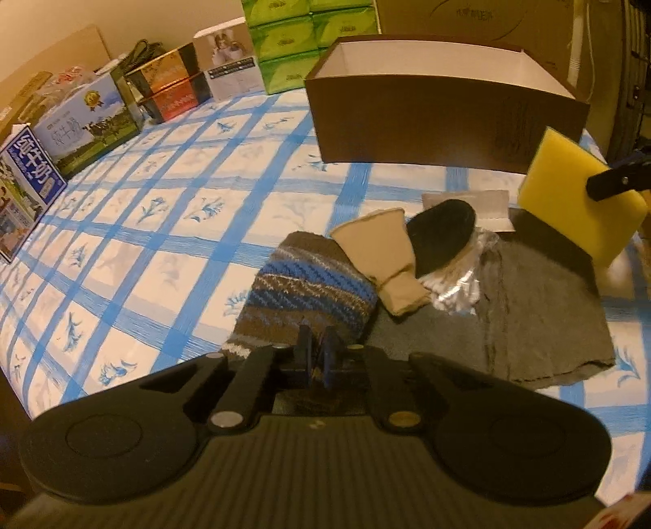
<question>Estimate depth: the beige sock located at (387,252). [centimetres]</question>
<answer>23.6</answer>
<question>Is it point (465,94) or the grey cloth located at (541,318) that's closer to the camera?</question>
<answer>grey cloth located at (541,318)</answer>
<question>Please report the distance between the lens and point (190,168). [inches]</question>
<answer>18.0</answer>
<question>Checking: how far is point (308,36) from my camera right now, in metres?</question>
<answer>0.506</answer>
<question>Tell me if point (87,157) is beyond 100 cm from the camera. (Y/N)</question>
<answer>N</answer>
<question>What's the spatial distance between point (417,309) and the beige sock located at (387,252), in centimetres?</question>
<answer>5.0</answer>
